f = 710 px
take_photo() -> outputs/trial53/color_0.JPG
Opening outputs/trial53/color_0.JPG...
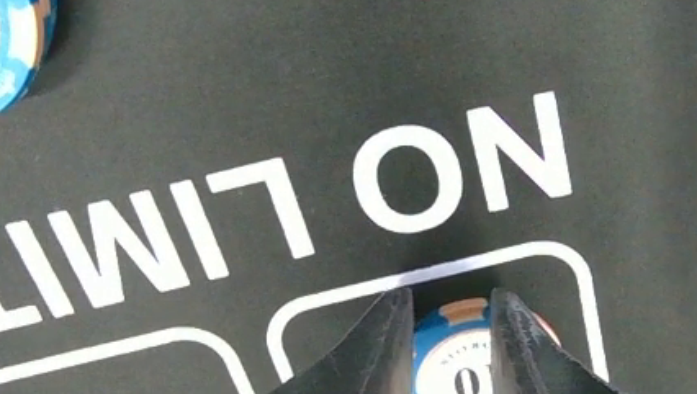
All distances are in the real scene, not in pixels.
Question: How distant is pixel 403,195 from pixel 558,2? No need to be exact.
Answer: around 5 centimetres

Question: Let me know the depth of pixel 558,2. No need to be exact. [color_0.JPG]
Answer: around 13 centimetres

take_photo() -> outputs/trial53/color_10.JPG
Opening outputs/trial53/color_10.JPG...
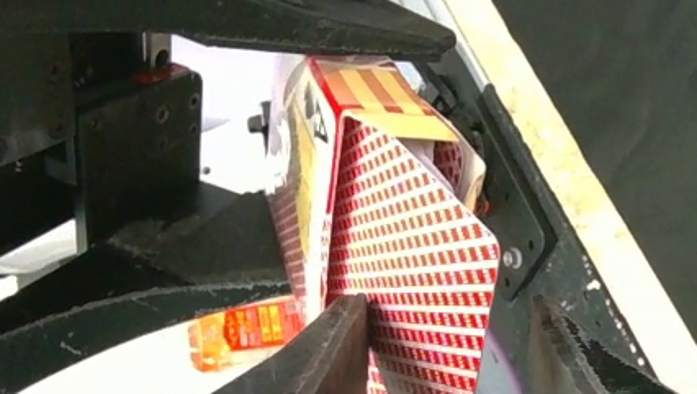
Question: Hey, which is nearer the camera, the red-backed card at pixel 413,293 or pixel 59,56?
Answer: the red-backed card at pixel 413,293

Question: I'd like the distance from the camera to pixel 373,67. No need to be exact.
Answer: around 17 centimetres

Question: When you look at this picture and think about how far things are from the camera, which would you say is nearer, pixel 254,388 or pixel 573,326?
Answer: pixel 254,388

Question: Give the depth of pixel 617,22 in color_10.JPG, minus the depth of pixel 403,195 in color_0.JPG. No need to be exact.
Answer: 22 centimetres

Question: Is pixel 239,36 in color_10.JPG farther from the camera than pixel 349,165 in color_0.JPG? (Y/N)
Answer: Y

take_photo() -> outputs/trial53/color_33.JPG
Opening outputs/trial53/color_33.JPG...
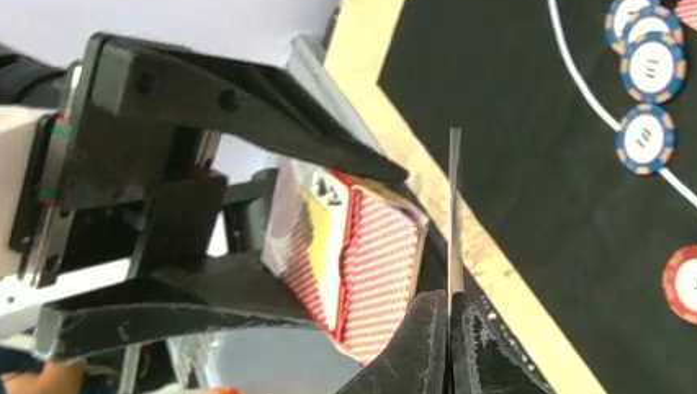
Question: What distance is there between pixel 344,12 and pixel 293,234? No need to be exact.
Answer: around 46 centimetres

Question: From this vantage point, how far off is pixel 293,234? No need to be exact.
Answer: around 31 centimetres

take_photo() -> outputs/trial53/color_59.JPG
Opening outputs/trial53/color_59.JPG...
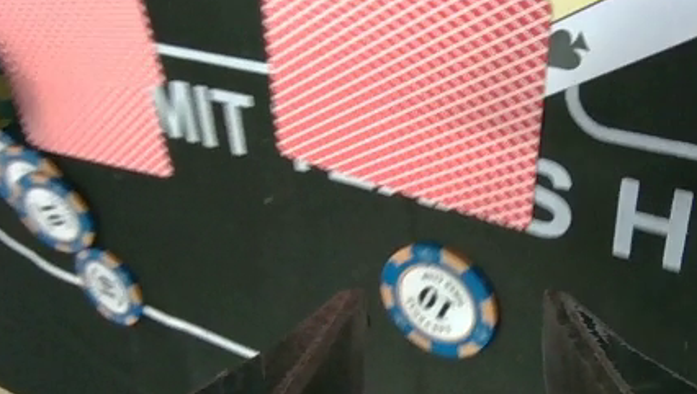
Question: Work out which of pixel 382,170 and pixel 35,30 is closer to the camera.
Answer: pixel 382,170

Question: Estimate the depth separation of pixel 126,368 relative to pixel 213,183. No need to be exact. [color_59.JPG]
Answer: around 11 centimetres

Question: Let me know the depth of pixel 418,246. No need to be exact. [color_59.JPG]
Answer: around 22 centimetres

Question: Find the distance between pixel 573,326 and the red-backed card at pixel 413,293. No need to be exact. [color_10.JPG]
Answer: around 3 centimetres

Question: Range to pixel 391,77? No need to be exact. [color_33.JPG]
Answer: around 64 centimetres

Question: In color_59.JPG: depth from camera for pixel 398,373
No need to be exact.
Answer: around 25 centimetres

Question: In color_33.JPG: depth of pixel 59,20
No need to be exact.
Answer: around 71 centimetres

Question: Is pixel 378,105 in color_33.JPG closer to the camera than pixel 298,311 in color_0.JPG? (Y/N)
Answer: N

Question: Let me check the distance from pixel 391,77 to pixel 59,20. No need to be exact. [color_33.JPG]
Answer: around 32 centimetres

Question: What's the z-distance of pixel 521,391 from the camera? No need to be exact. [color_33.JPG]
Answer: around 9 centimetres

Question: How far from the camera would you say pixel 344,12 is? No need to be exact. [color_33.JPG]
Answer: around 72 centimetres

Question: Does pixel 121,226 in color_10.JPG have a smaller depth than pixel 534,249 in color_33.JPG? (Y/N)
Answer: Y

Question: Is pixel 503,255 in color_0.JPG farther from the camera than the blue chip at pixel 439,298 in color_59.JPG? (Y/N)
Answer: N

